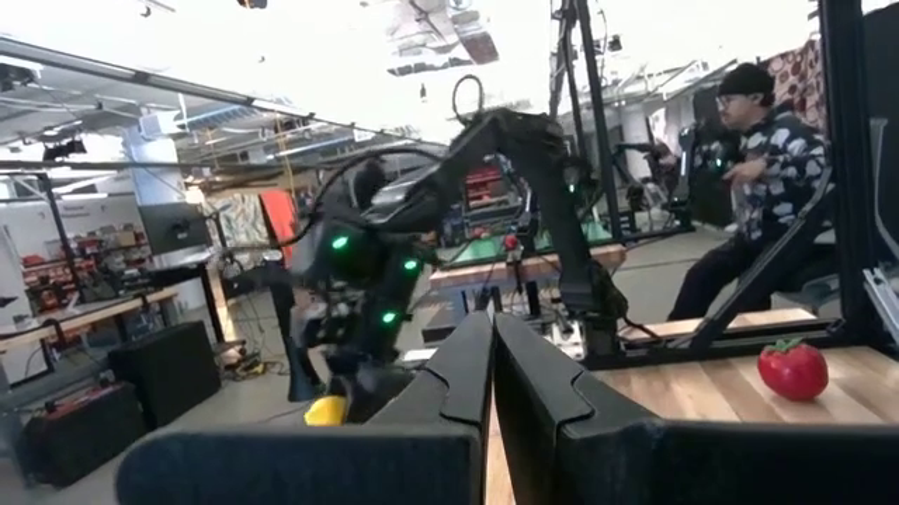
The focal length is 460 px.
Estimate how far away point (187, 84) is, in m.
4.106
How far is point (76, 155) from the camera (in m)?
4.492
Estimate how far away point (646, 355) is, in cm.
70.1
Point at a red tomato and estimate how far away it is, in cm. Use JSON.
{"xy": [791, 359], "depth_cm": 52.8}
